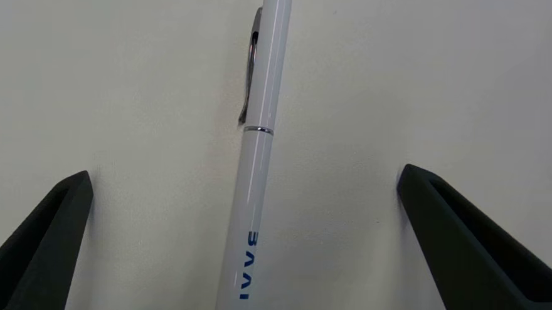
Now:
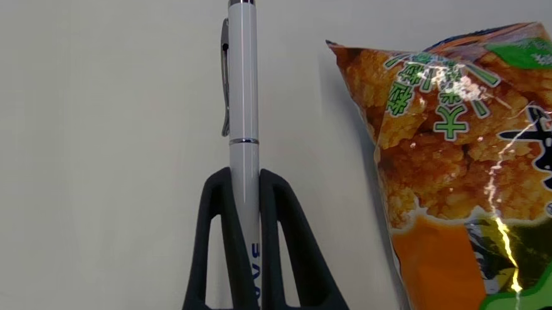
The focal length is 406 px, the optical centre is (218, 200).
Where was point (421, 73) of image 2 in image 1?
out of view
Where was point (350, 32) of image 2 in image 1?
out of view
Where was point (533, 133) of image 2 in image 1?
out of view
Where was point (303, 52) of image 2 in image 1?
out of view
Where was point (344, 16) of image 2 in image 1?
out of view
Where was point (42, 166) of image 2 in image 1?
out of view
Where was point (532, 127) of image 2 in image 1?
out of view
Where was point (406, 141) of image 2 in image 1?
out of view
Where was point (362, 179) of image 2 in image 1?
out of view
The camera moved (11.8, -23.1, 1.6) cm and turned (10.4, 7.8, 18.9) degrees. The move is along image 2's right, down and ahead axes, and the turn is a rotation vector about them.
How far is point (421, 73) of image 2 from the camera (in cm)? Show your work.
In image 1: out of view, so can't triangulate
Depth by eye ~ 15.5 cm
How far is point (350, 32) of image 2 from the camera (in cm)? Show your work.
In image 1: out of view, so can't triangulate
Depth by eye ~ 21.7 cm
